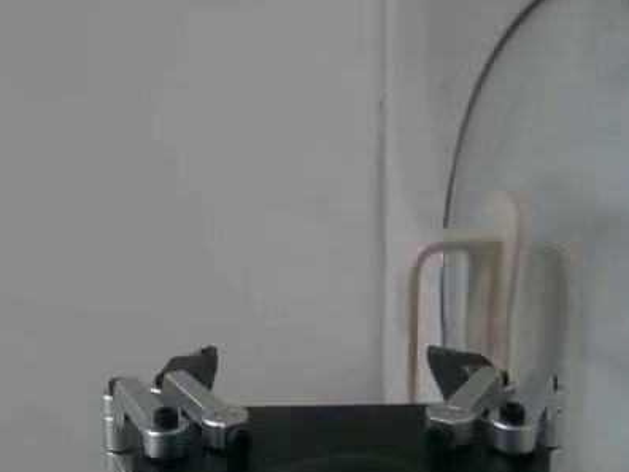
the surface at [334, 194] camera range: 584 mm
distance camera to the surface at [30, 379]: 581 mm
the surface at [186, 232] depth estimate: 577 mm
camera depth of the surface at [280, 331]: 598 mm
